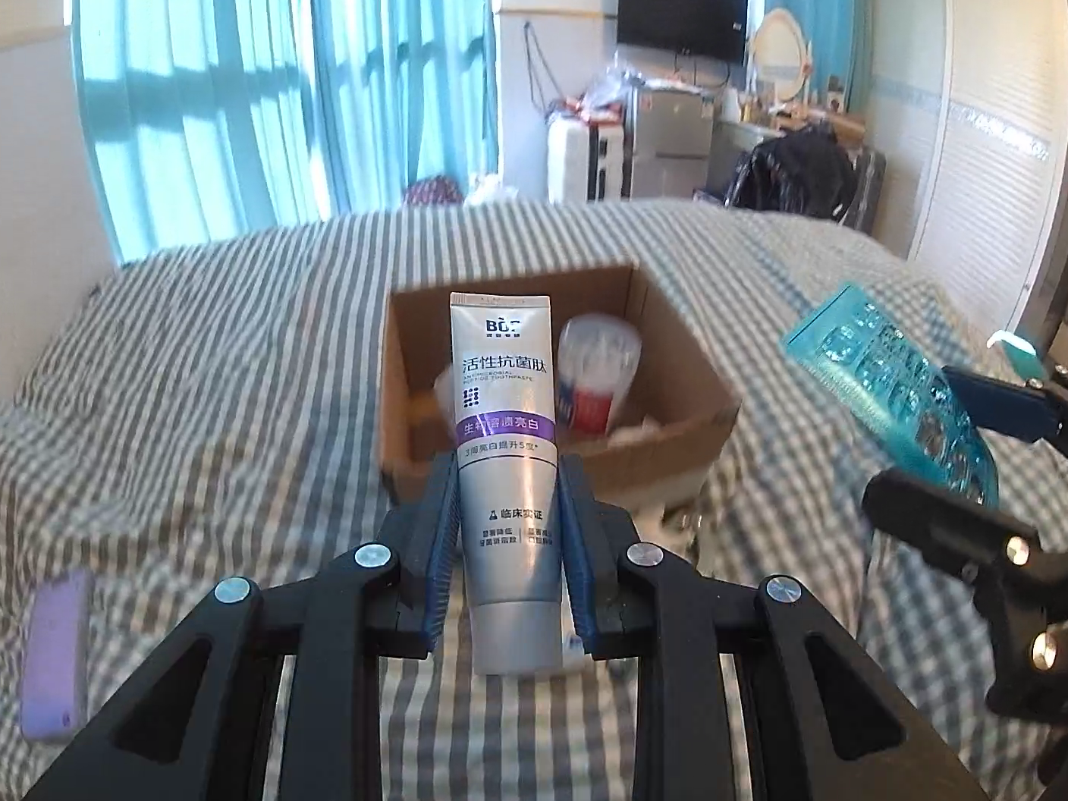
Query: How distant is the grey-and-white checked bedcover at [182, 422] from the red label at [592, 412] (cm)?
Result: Looks like 38cm.
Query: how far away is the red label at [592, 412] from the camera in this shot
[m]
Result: Looks like 0.35m.
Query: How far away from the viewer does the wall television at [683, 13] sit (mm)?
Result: The camera is 1714mm from the wall television at [683, 13].
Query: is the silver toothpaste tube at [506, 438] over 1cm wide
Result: Yes
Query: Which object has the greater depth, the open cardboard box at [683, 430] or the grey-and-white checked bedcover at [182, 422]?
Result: Farther: the grey-and-white checked bedcover
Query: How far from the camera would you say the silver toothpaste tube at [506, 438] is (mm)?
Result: I'd say 113mm.
